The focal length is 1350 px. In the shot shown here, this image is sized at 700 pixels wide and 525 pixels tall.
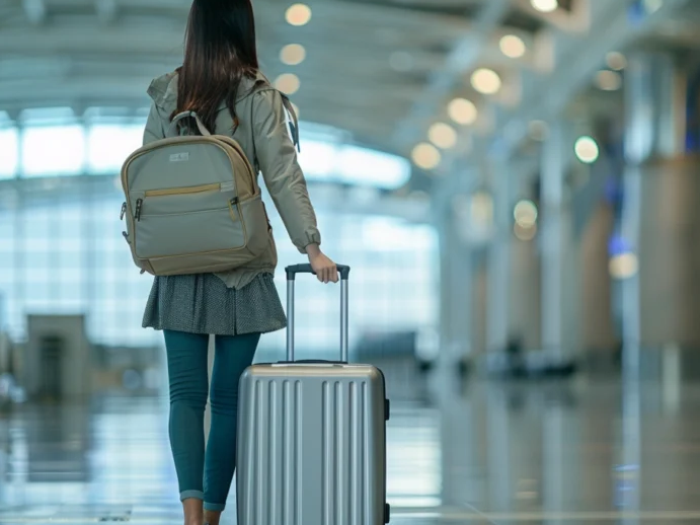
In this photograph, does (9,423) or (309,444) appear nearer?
(309,444)

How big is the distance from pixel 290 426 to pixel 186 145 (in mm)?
864

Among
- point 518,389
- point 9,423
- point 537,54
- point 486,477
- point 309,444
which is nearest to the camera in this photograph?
point 309,444

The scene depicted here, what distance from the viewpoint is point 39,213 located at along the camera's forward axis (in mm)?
54073

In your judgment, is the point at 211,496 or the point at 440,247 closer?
the point at 211,496

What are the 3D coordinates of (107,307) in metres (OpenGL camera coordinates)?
(-9.85, -1.84, -55.50)

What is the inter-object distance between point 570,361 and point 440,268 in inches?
1091

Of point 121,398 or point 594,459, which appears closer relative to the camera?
point 594,459

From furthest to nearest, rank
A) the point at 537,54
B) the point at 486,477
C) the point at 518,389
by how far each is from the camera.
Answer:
the point at 537,54
the point at 518,389
the point at 486,477

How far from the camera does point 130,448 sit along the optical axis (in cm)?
985

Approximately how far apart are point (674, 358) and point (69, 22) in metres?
20.6

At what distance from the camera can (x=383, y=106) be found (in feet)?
170

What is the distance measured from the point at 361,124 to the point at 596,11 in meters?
24.3

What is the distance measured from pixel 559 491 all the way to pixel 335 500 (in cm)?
277

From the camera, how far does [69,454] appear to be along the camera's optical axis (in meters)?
9.21

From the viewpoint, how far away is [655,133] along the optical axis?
95.0 ft

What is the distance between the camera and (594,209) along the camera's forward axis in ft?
127

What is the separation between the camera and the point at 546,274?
40274mm

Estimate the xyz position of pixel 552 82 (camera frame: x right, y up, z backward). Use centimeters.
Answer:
(564, 500, -3749)

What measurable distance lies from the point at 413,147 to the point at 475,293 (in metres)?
7.00

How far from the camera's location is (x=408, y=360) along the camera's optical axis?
5325 centimetres

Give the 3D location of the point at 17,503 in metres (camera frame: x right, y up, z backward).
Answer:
(-1.42, -1.03, -5.86)

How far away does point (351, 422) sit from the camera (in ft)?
12.2
